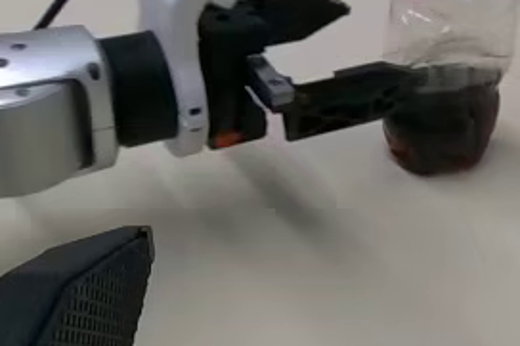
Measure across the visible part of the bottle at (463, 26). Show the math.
True span ≈ 6.3 cm
Endpoints: (390, 17), (514, 33)
Apparent span = √((514 − 390)² + (33 − 17)²) = 125 px
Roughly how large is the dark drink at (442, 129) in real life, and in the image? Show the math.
True span ≈ 6.1 cm
Endpoints: (389, 142), (498, 116)
Apparent span = √((498 − 389)² + (142 − 116)²) = 112 px
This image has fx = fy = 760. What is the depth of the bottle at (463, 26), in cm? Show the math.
Distance from the camera = focal length × true span / apparent span = 760 × 6.3 / 125 = 38.3 cm
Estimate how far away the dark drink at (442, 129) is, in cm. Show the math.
Distance from the camera = focal length × true span / apparent span = 760 × 6.1 / 112 = 41.4 cm
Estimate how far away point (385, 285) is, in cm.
34.6
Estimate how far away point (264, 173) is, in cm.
40.8
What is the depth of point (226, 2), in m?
0.313
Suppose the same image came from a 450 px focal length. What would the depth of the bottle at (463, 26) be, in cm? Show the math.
Distance from the camera = focal length × true span / apparent span = 450 × 6.3 / 125 = 22.7 cm
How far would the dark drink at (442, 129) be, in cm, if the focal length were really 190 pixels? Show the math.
Distance from the camera = focal length × true span / apparent span = 190 × 6.1 / 112 = 10.3 cm
